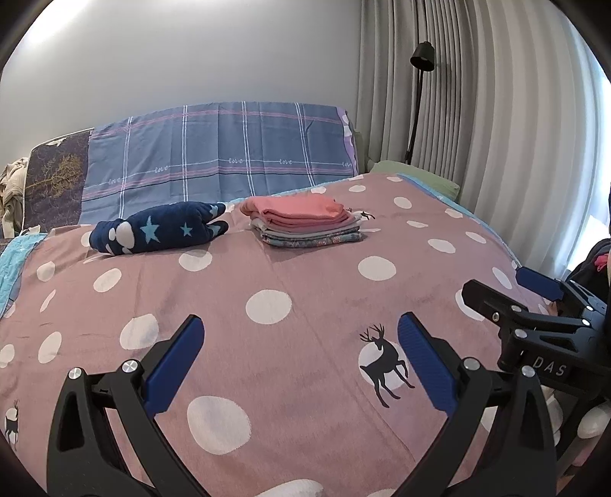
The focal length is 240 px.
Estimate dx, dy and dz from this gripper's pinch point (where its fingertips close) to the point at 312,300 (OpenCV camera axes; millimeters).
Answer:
(12, 48, 237)

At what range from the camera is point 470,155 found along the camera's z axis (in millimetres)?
869

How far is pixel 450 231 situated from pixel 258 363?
23.45 inches

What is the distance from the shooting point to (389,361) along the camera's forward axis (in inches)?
10.52

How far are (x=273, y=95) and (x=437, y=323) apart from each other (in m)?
1.41

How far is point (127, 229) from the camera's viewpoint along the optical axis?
0.44 meters

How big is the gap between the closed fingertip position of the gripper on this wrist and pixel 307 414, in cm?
16.3

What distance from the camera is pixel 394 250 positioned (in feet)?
1.59

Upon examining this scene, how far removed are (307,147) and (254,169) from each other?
0.32 m

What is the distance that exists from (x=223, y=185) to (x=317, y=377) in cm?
95.9

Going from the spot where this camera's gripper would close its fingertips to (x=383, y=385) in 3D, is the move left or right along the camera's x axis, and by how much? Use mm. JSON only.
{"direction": "right", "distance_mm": 96}

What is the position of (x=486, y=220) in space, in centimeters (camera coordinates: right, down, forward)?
(89.1, -13.8, 89.1)

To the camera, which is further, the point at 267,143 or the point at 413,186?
the point at 267,143

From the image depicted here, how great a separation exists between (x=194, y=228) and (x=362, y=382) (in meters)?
0.43

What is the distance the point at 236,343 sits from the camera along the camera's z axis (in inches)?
11.12

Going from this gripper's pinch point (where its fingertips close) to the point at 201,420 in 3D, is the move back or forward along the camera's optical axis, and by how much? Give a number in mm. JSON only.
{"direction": "forward", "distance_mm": 52}

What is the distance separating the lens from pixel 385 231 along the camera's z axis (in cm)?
56.7

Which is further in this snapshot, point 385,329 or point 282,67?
point 282,67

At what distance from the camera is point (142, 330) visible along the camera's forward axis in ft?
0.90

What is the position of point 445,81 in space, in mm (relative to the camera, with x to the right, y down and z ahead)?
(719, -854, 807)

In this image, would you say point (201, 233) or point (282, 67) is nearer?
point (201, 233)

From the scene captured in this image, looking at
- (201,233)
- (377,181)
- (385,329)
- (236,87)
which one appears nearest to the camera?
(385,329)

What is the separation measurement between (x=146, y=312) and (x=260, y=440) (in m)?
0.26

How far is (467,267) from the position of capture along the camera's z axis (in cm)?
42.9

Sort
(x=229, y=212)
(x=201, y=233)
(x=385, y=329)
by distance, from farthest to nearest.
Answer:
(x=229, y=212) → (x=201, y=233) → (x=385, y=329)

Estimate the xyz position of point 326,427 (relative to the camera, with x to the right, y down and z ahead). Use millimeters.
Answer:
(23, 188, 193)

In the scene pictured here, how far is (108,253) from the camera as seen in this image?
465 millimetres
